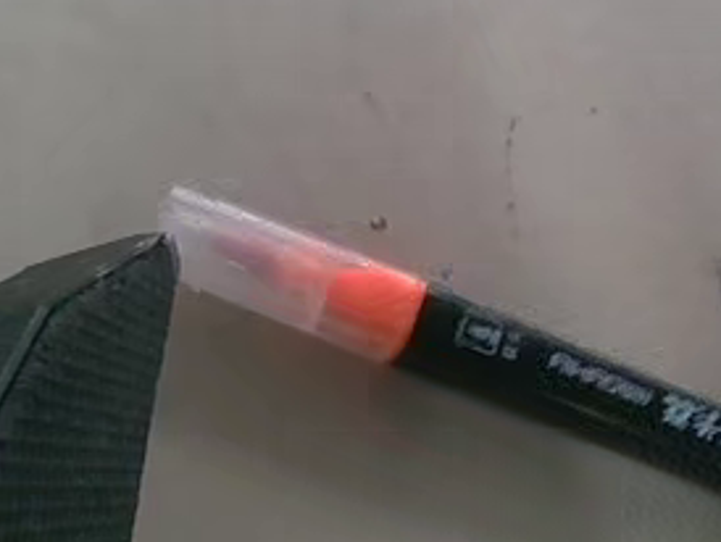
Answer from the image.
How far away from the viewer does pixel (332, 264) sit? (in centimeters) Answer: about 12.3 centimeters
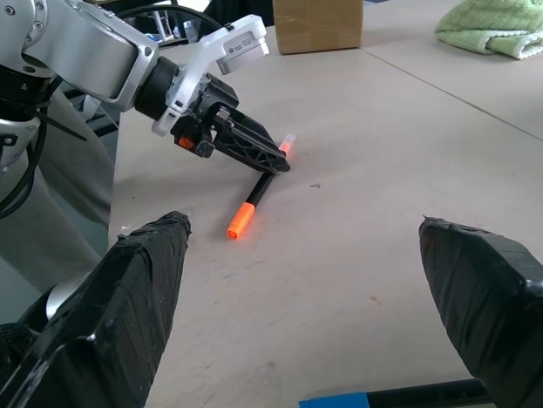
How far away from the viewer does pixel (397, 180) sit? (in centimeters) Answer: about 28.4 centimeters
